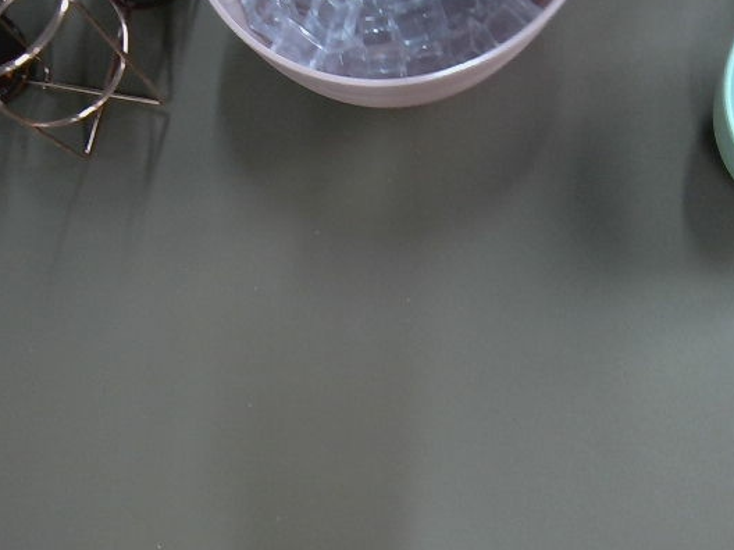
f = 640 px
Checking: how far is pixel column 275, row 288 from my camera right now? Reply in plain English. Roughly 0.379m.
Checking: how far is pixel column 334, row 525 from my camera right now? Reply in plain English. 0.356m from the camera.
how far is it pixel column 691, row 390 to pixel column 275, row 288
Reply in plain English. I'd say 0.237m.
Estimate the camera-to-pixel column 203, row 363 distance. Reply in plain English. Maybe 0.377m.
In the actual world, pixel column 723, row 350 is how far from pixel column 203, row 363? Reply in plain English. Just about 0.290m.
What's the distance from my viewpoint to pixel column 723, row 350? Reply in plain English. Estimated at 0.351m.
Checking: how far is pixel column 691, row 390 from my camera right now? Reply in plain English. The camera is 0.349m from pixel column 691, row 390.
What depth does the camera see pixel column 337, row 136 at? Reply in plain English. Close to 0.389m.
